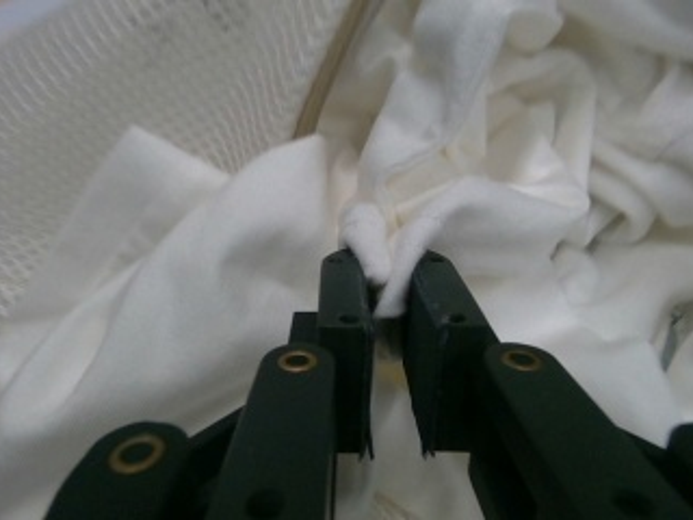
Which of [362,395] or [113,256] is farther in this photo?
[113,256]

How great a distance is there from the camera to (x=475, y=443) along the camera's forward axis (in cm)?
7.7

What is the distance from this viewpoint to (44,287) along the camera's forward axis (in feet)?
0.412

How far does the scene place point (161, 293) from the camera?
3.68 inches

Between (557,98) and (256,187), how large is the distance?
0.283ft

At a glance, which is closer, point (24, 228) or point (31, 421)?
point (31, 421)

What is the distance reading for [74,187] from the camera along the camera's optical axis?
0.132 metres

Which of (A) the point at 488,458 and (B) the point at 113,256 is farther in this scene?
(B) the point at 113,256

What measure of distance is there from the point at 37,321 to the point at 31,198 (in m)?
0.037

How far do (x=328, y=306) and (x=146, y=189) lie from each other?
0.067m

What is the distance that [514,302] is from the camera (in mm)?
106

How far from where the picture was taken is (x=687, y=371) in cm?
11.5

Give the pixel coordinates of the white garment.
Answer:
(544,204)

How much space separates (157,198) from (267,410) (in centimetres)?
7.7

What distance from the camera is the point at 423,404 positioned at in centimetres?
8.1

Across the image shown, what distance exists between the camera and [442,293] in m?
0.083

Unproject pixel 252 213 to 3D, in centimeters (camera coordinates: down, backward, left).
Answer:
(-1.0, -9.7, 2.0)

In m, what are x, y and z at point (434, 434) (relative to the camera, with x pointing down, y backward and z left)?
(0.029, -0.079, -0.015)
